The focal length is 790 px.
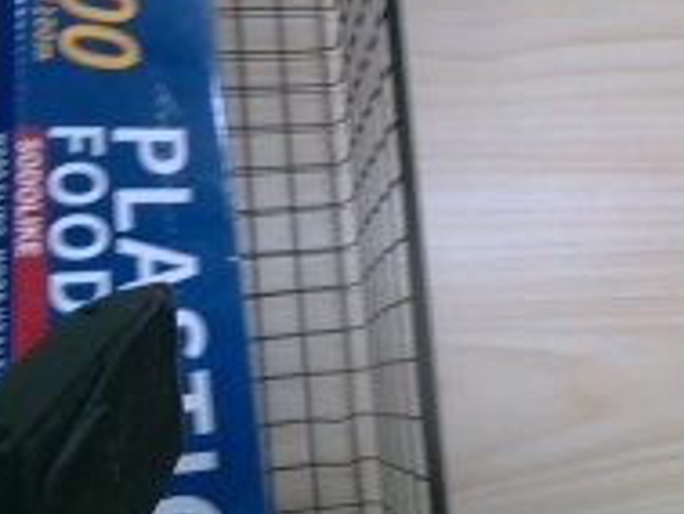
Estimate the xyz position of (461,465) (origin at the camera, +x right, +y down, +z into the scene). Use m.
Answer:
(0.038, 0.065, 0.242)

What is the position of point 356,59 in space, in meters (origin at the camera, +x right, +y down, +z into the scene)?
(0.005, -0.059, 0.237)

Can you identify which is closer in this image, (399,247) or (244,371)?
(244,371)

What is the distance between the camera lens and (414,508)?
191mm

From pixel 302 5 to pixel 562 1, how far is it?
0.303ft

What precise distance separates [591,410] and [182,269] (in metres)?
0.16

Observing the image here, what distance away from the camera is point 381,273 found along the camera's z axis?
21.9 centimetres

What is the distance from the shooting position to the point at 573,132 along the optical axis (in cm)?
26.7

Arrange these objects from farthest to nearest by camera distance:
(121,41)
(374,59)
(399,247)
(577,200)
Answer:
(577,200)
(374,59)
(399,247)
(121,41)

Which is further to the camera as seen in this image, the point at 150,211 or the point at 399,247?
the point at 399,247

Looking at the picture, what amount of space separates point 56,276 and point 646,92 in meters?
0.22

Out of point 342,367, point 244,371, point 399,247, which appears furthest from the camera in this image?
point 342,367

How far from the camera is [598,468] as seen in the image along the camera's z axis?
0.817 ft

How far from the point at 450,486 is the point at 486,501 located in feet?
0.04

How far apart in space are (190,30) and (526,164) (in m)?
0.13

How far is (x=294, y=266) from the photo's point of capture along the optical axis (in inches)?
9.65

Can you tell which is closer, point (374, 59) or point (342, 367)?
point (374, 59)

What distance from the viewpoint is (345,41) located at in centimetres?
24.9

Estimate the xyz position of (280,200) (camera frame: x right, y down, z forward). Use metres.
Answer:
(-0.019, -0.017, 0.247)

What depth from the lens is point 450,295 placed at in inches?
9.90

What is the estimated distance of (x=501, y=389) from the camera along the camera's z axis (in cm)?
24.8

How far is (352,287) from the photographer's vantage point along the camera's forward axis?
247 mm

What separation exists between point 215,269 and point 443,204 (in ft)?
0.41
